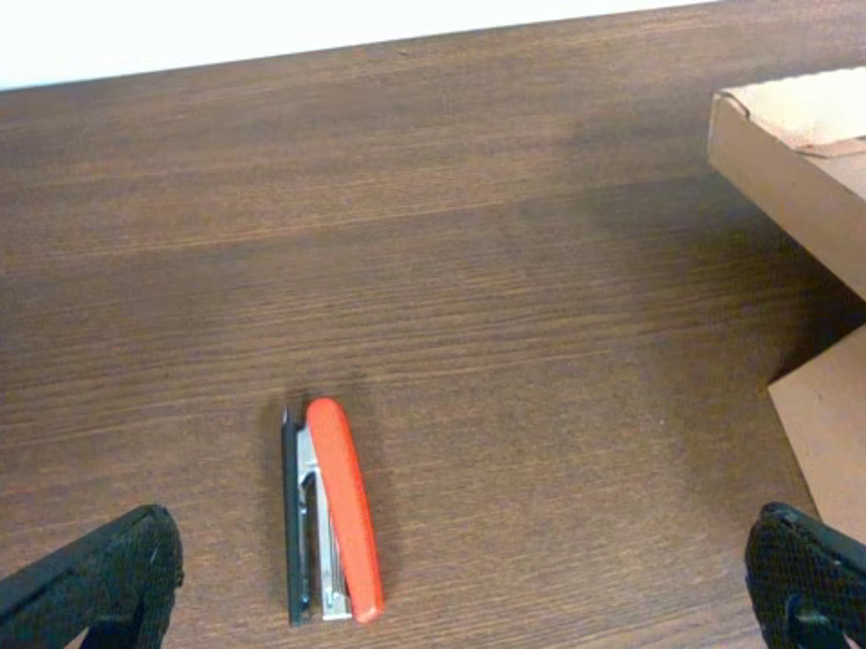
The stapler @ (320,462) is positioned to the gripper's left.
The axial distance from the jaws to the stapler @ (320,462) is 152 mm.
